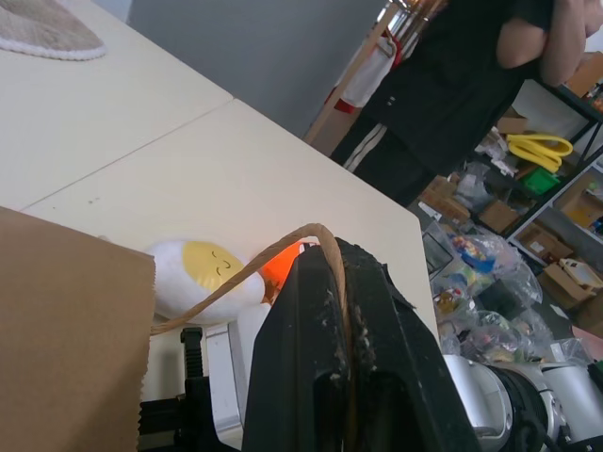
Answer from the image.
Give the pixel coordinates of a person. Not visible? Then just say "N/A".
column 451, row 85

